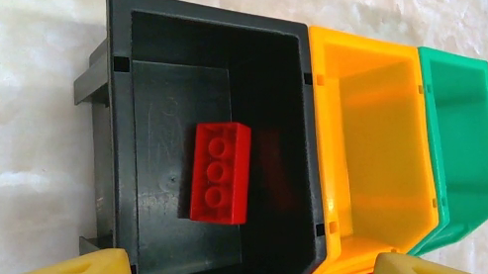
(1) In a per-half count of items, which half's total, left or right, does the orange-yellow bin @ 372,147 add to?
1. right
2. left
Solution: 1. right
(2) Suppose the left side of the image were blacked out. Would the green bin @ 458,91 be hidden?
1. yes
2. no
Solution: 2. no
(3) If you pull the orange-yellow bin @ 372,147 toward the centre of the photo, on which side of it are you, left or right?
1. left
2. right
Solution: 1. left
